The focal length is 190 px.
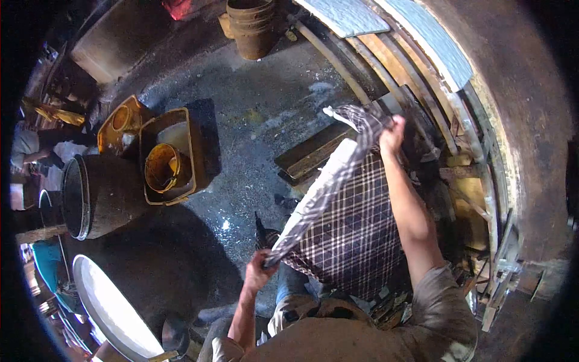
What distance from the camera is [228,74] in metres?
1.211

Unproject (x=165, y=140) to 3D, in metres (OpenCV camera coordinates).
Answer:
(-0.914, -0.296, 1.039)

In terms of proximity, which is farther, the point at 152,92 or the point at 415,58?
the point at 152,92

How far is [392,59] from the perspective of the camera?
3.423ft

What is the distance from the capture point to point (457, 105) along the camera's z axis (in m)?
0.524

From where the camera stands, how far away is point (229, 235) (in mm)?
1219

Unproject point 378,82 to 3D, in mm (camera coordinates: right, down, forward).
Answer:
(727, -881, 1345)

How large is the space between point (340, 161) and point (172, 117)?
1.212 m

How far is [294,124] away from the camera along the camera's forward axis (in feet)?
4.204

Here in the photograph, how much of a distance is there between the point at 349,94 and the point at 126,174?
6.071ft

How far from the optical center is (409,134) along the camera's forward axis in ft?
3.463

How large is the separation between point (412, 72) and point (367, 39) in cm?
53.2

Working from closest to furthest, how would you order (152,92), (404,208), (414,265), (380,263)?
(414,265), (404,208), (380,263), (152,92)

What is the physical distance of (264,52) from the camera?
4.075 feet

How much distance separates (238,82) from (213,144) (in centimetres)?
52.4

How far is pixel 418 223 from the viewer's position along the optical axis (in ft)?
1.033

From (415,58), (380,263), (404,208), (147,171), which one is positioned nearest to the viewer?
(404,208)

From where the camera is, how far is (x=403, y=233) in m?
0.342

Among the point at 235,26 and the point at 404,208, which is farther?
the point at 235,26

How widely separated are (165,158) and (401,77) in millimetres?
1803

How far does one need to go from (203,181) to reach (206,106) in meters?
0.552

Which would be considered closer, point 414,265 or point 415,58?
point 414,265

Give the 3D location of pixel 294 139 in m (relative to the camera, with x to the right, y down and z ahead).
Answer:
(-0.011, -0.306, 1.280)
